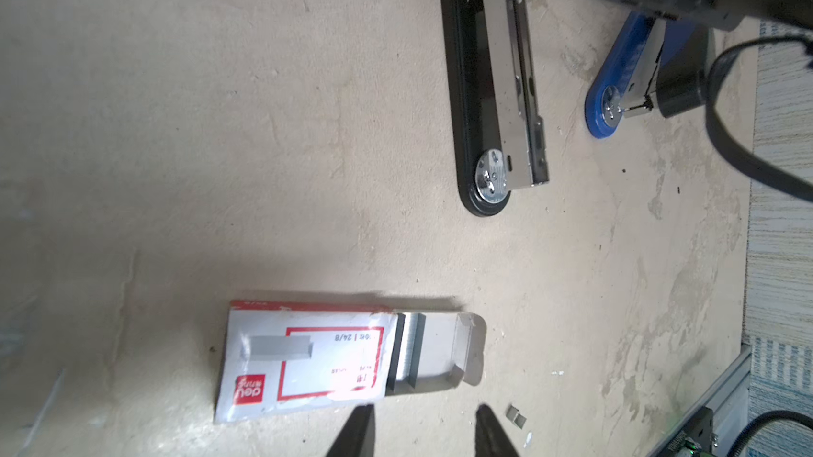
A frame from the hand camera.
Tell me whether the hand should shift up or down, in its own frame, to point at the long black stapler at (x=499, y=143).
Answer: Up.
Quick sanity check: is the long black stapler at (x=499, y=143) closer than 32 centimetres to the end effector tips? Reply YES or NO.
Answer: YES.
